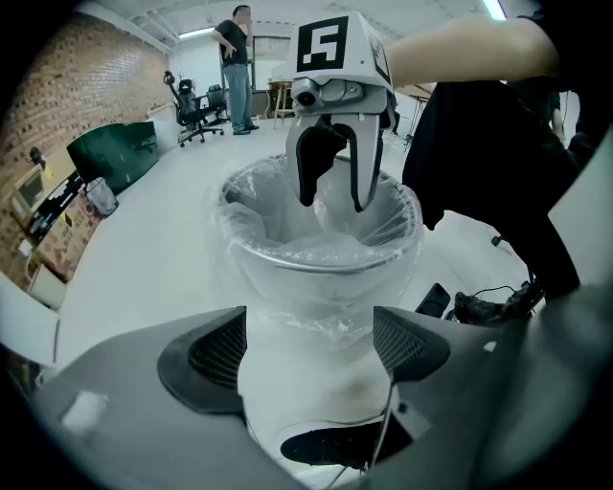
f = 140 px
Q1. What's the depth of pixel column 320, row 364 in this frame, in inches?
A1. 10.7 in

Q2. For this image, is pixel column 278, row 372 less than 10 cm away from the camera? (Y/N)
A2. N

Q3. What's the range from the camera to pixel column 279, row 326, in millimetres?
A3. 322 mm

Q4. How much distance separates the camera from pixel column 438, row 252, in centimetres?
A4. 51.5 cm

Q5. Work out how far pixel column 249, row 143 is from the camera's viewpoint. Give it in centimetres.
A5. 131.7 cm

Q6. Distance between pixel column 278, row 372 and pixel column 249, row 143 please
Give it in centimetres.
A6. 180.8 cm

